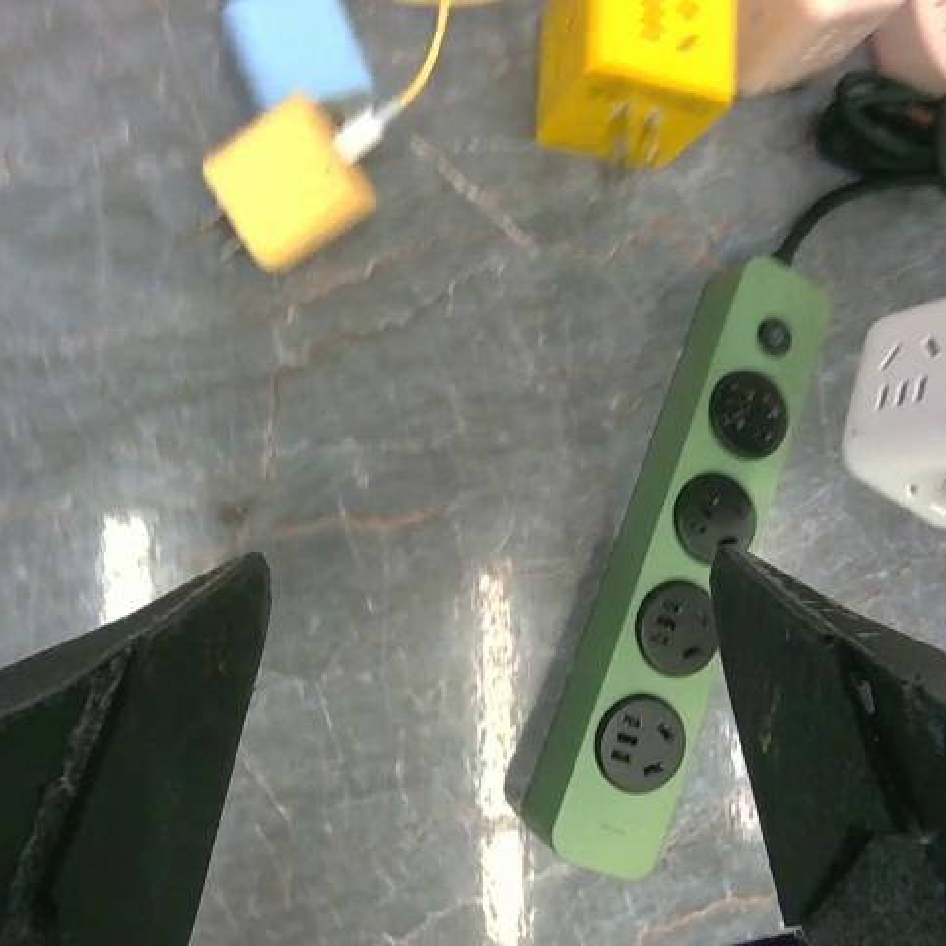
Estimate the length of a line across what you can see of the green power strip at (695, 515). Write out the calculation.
Actual span: about 24.7 cm
Endpoints: (579, 863), (779, 265)
Span in pixels = sqrt((779 - 579)^2 + (863 - 265)^2) = 631 px
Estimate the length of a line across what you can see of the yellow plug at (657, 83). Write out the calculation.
Actual span: about 7.5 cm
Endpoints: (540, 83), (734, 83)
Span in pixels = 734 - 540 = 194 px
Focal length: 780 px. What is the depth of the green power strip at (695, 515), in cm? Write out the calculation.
Depth = focal length * actual span / span in pixels = 780 * 24.7 / 631 = 30.5 cm
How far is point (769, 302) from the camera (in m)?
0.317
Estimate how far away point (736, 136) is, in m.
0.352
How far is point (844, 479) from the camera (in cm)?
35.8
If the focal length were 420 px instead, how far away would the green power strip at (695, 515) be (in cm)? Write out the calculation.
Depth = focal length * actual span / span in pixels = 420 * 24.7 / 631 = 16.4 cm
